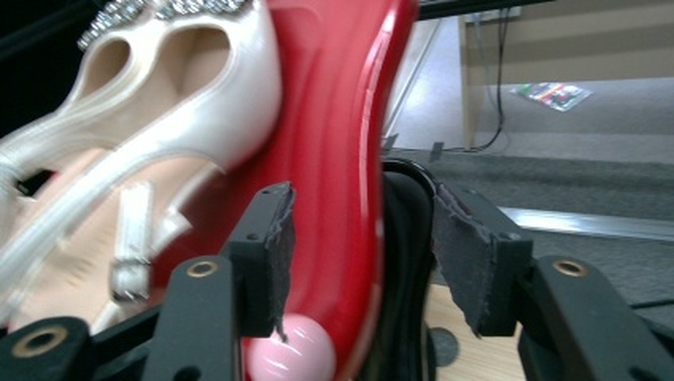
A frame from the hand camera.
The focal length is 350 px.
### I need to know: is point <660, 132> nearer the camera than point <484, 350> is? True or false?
False

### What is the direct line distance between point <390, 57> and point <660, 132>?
Around 1.757 m

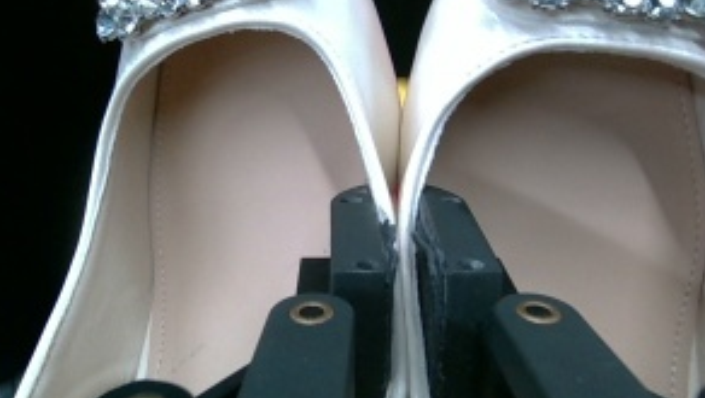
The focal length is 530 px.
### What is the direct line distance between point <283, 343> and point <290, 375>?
Around 0.006 m

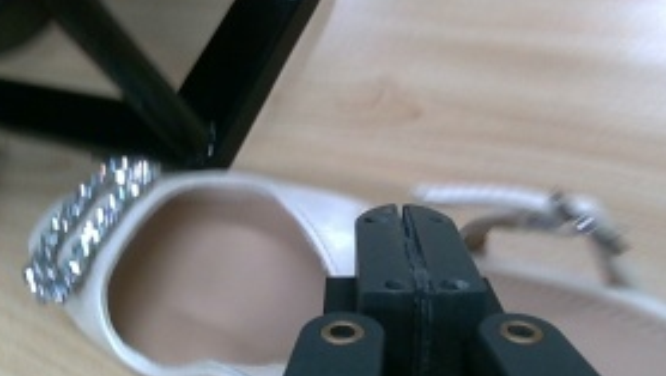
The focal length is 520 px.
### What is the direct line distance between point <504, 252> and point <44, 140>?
Around 0.233 m

